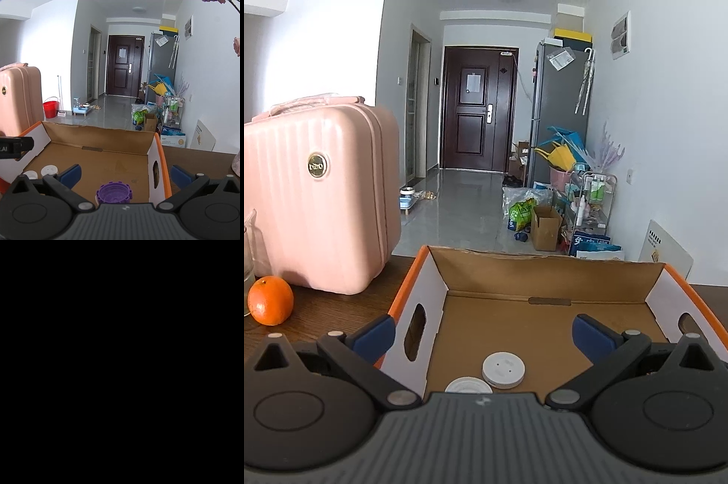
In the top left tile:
I'd like to know which is nearer the camera: the surface at column 119, row 116 or the purple ridged cap at column 114, row 193.
The purple ridged cap at column 114, row 193.

The surface at column 157, row 20 is it farther from camera than the surface at column 116, row 66? Reply YES or NO.
NO.

Which is the closer of the two, the surface at column 119, row 26 or the surface at column 166, row 64?
The surface at column 166, row 64.

How far are the purple ridged cap at column 114, row 193 and the surface at column 119, row 116 from each other?
8.7 ft.

the depth at the surface at column 46, row 50?
7.4 ft.

What depth does the camera see the surface at column 47, row 96 at?
8.6 ft.

